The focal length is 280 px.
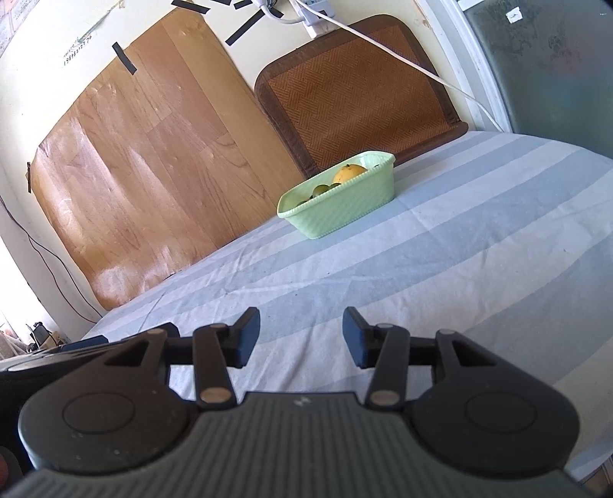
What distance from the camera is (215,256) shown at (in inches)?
25.05

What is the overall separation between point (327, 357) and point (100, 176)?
75.0cm

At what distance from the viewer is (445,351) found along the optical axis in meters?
0.072

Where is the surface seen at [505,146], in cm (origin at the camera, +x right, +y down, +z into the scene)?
(29.4, -14.1, 31.0)

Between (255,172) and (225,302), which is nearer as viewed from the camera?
(225,302)

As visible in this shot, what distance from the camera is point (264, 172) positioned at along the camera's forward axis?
622 mm

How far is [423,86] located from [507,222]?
1.545 feet

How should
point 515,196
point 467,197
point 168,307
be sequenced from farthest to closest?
1. point 168,307
2. point 467,197
3. point 515,196

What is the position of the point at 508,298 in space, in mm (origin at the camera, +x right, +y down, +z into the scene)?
(133, 34, 144)

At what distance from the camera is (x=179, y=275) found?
0.649 m

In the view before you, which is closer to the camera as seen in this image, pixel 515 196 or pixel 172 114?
pixel 515 196

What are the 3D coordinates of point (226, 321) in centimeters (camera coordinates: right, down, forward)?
(-8.3, 8.6, 31.1)

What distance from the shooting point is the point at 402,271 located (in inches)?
9.02

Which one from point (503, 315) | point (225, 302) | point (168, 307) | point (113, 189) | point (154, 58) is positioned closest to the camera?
point (503, 315)

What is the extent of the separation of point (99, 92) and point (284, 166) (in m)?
0.540

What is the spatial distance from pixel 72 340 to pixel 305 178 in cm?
90.3

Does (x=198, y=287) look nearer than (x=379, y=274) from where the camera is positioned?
No

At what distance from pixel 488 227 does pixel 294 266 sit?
220 millimetres

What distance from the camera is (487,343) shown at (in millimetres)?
130

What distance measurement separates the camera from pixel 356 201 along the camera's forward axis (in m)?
0.351

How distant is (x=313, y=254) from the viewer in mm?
347

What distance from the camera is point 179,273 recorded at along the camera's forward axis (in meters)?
0.679

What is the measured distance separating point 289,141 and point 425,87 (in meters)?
0.330
